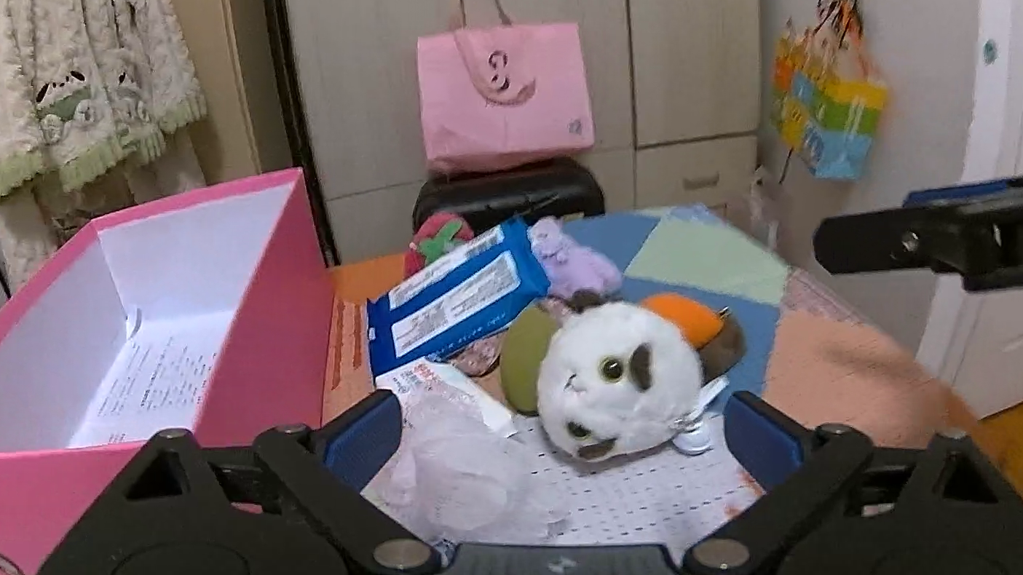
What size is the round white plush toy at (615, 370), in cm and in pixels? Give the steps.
Real size: about 6.9 cm
Edges: (601, 305), (633, 452)
Size in the image = sqrt((633 - 601)^2 + (452 - 305)^2) = 150 px
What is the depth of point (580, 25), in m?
1.049
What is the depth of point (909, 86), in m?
0.738
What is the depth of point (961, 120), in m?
0.642
